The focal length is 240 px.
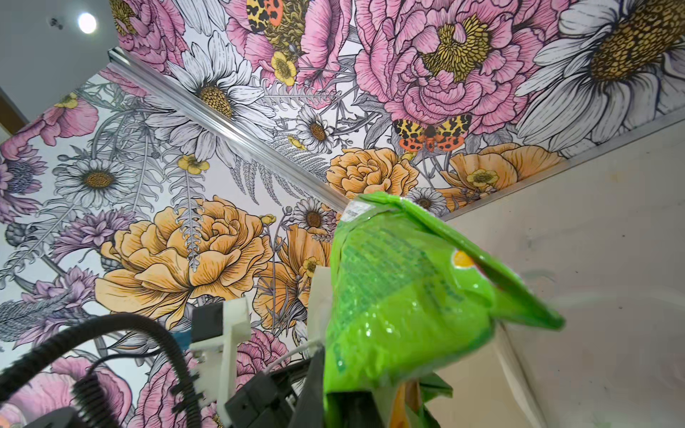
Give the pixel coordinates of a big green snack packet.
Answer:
[400,296]

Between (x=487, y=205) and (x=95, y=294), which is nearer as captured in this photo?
(x=95, y=294)

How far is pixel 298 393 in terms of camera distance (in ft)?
0.641

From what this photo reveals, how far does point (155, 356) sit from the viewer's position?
1.598 feet

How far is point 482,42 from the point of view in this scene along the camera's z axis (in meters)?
0.382

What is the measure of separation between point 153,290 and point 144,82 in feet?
1.661

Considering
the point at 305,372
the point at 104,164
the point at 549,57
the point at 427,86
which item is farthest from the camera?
the point at 104,164

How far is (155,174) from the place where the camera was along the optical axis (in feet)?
1.921

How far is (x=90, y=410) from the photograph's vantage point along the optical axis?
11.9 centimetres

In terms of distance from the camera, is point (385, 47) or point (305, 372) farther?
point (385, 47)

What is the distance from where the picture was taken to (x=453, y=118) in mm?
489

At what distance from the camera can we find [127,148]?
0.575 metres

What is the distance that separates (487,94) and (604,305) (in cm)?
35.5

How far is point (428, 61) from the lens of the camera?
0.426 m

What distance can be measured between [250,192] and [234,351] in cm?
54.6

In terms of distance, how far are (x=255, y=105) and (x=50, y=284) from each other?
1.775 feet

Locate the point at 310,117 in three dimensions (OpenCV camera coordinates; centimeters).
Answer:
(-6.2, -25.6, 60.1)

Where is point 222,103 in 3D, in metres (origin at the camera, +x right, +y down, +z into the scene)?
(-0.308, -0.314, 0.652)
